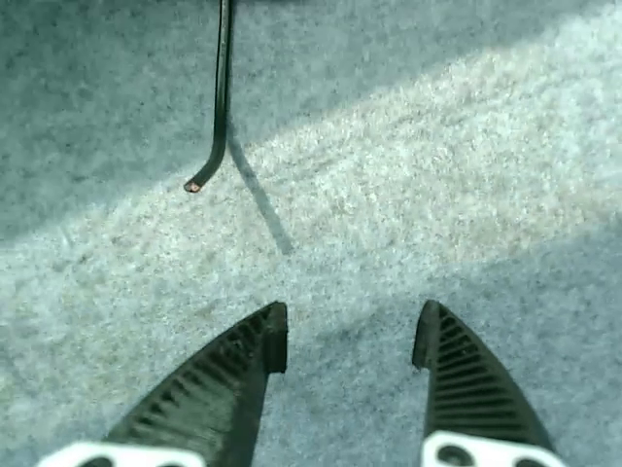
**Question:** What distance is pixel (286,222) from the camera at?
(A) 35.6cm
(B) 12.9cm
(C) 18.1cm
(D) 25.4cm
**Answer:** C

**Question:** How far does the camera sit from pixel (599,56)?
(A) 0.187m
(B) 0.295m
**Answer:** A

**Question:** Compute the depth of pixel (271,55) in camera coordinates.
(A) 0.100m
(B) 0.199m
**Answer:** B

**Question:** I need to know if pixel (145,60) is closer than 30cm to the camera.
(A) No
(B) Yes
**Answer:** B

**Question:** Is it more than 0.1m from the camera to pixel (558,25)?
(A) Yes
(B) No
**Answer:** A

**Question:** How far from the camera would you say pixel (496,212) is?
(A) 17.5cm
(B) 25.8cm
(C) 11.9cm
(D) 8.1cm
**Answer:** A

